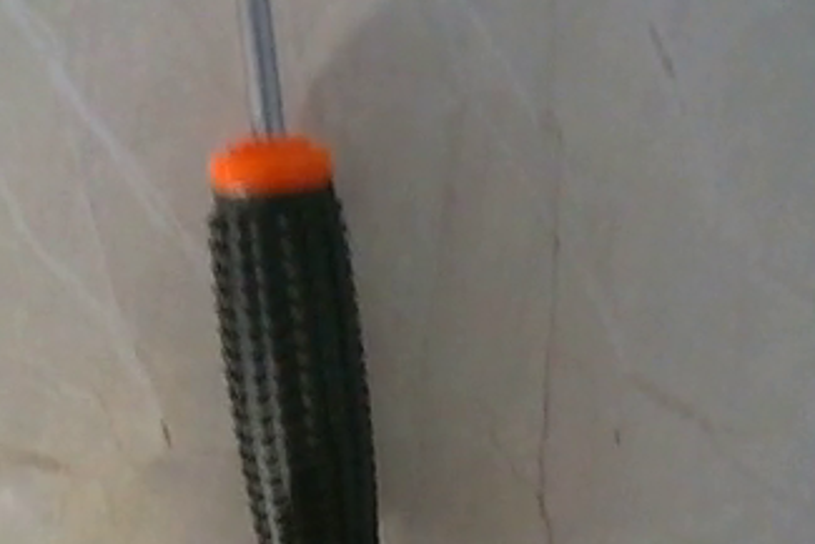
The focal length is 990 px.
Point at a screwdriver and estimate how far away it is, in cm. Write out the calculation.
Position in the image: (282, 256)
Endpoints: (222, 330), (356, 312)
Span in pixels = √((356 − 222)² + (330 − 312)²) = 135 px
Actual span ≈ 1.3 cm
Distance from the camera = focal length × actual span ÷ span in pixels = 990 × 1.3 ÷ 135 = 9.5 cm
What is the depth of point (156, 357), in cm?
10.0
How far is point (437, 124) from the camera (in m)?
0.10
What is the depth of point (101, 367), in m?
0.10
